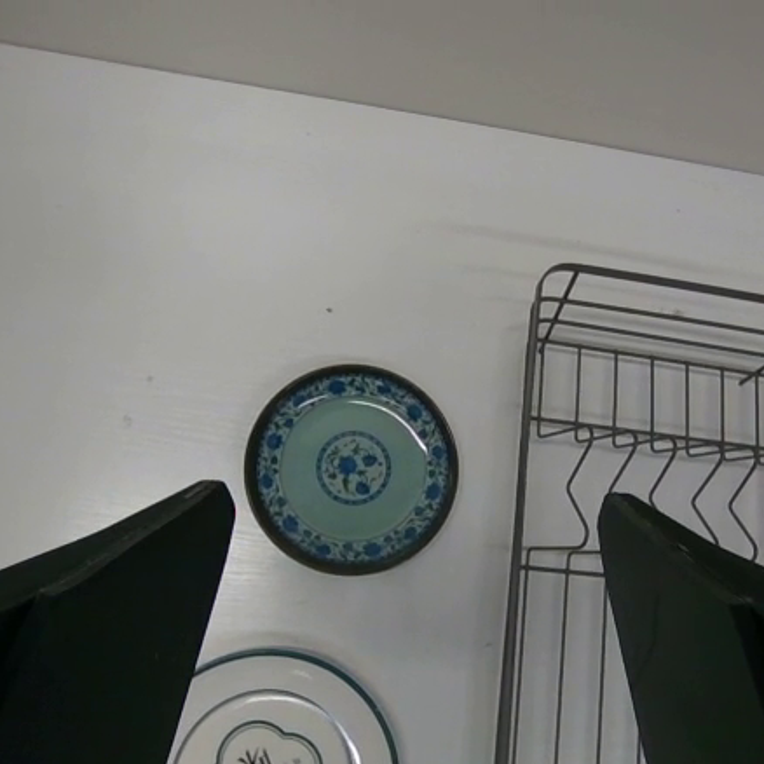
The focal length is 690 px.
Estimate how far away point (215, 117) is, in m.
0.54
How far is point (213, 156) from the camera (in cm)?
53.0
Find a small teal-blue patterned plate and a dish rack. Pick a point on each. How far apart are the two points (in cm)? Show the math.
Small teal-blue patterned plate: at (353, 463), depth ≈ 50.0 cm
Dish rack: at (686, 396), depth ≈ 55.6 cm
Gap across the image ≈ 26.8 cm
Depth gap = 55.6 − 50.0 = 5.6 cm
Distance = √(gap across the image² + depth gap²) = √(26.8² + 5.6²) = 27.4 cm
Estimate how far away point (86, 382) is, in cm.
48.1
